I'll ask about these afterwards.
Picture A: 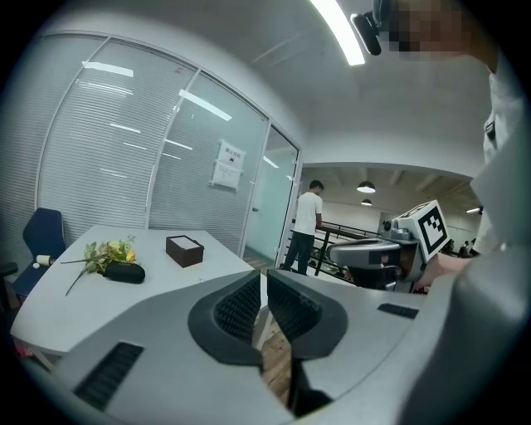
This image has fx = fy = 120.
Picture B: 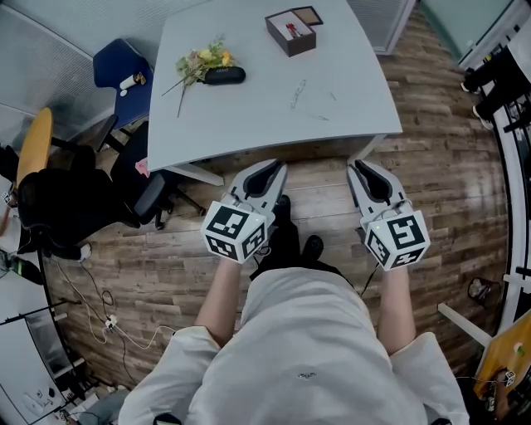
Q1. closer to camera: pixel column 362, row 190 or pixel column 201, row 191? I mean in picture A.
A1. The closer one is pixel column 201, row 191.

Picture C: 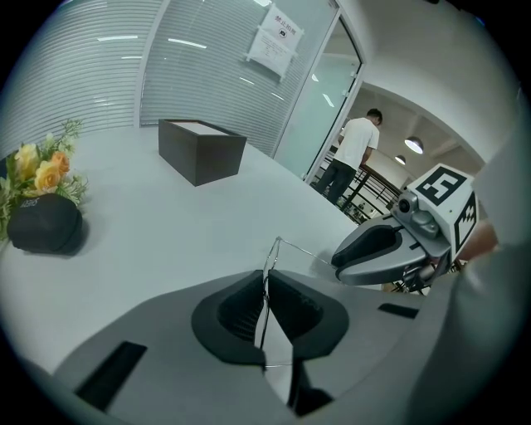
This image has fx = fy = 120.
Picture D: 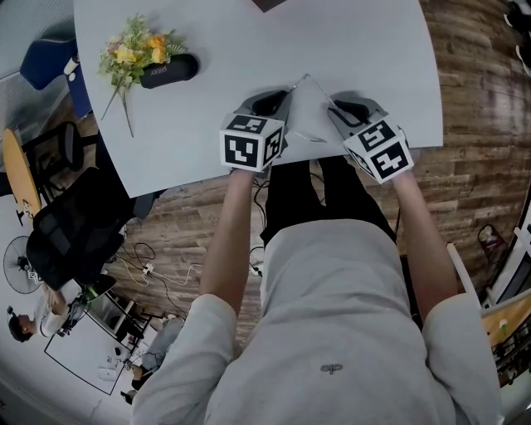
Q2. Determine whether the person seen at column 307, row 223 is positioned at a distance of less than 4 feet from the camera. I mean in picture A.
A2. no

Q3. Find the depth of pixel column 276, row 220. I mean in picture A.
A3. Roughly 7.7 feet from the viewpoint.

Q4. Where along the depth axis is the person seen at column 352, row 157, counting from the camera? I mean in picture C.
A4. Depth: 4.3 feet.

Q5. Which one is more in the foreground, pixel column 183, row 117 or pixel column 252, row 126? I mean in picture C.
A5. It's pixel column 183, row 117.

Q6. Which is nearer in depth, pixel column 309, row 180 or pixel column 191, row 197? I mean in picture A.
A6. The nearer one is pixel column 191, row 197.

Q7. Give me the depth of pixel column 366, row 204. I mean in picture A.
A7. Looks like 10.8 feet.

